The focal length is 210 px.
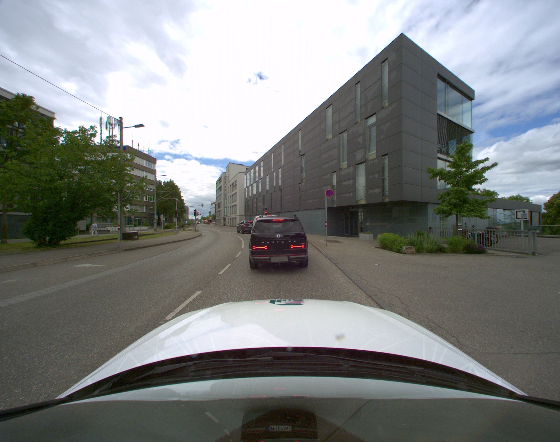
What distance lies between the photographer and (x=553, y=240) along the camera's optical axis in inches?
631

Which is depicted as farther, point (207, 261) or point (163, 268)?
point (207, 261)

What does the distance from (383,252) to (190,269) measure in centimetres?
799

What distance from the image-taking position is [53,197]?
9.64 metres

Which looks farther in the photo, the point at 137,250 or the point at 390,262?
the point at 137,250

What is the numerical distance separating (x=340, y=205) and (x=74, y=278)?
16.9 m

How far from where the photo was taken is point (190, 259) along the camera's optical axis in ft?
29.1

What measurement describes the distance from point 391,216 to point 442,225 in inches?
148

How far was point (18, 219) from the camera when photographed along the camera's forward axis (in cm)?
1931

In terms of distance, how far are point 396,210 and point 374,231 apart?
268 cm

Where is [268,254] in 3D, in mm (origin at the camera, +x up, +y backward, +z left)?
(-1006, -6059, 458)

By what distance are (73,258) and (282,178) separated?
23882 mm

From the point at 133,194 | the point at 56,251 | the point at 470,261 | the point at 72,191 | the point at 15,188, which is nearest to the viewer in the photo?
the point at 470,261

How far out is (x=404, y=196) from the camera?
43.0ft

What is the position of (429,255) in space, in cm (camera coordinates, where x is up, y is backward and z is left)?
(-147, -876, -608)

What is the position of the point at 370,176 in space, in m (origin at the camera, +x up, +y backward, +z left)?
(3.16, -15.40, -6.37)

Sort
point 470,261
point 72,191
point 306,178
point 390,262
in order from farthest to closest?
point 306,178
point 72,191
point 470,261
point 390,262

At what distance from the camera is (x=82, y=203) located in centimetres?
1242

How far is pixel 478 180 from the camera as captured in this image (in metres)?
10.4

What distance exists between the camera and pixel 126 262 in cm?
849

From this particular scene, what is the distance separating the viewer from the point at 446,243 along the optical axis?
9732mm

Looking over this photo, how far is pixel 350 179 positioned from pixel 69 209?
18771mm

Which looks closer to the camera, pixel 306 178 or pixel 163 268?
pixel 163 268
